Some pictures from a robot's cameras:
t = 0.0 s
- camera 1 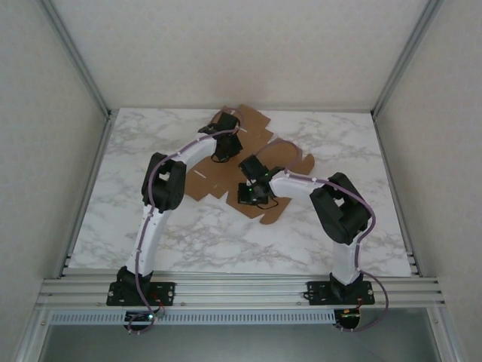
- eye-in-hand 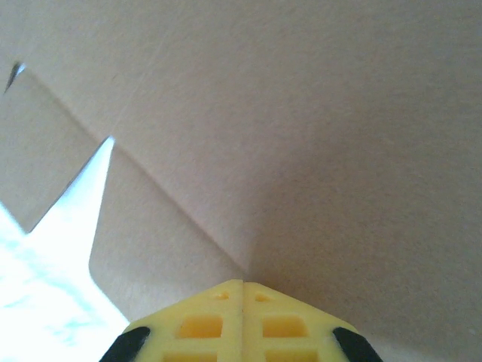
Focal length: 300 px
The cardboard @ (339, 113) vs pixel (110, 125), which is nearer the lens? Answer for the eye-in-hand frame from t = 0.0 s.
That would be the cardboard @ (339, 113).
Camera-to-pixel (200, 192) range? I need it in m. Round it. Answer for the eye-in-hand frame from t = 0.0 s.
Its depth is about 0.10 m.
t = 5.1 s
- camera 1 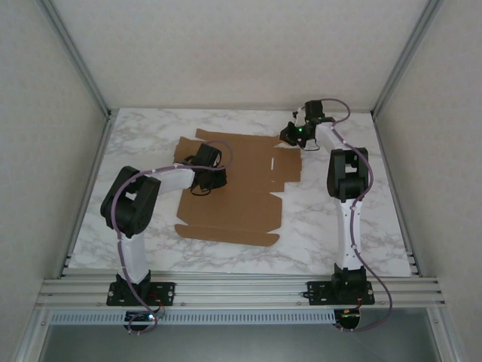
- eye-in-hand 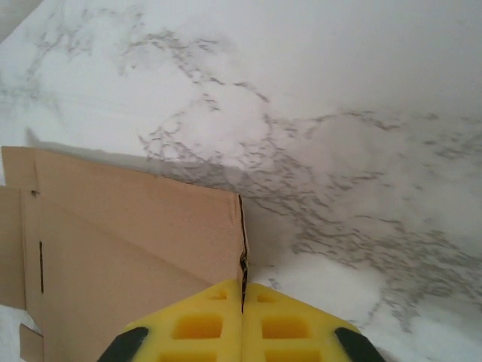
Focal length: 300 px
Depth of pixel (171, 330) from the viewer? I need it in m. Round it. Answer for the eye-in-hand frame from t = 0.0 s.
Estimated at 0.06 m.
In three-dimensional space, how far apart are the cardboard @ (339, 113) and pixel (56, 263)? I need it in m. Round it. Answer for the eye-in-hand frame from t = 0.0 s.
I get 0.13 m.
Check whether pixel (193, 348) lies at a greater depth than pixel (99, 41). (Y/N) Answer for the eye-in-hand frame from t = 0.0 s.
N.
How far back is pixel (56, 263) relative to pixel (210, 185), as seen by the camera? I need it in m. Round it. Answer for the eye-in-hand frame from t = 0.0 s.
Something like 0.03 m.
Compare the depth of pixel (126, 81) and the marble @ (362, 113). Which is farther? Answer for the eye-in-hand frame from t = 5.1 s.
It's pixel (126, 81).
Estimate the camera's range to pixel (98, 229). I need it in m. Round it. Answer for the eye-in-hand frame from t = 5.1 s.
Depth: 0.22 m.
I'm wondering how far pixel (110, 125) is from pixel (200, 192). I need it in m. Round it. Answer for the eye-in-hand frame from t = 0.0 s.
approx 0.04 m
